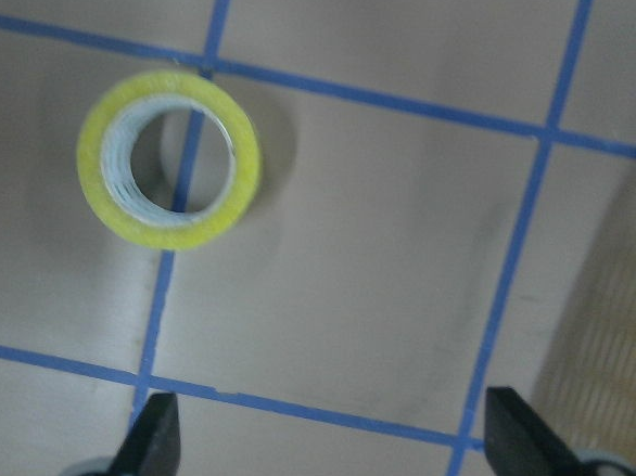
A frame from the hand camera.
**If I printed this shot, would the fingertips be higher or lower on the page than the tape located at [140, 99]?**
lower

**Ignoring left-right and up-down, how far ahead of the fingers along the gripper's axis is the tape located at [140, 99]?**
15.3 centimeters

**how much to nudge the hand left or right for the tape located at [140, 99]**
10.4 centimeters to the left

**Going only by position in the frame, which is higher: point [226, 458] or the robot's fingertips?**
the robot's fingertips

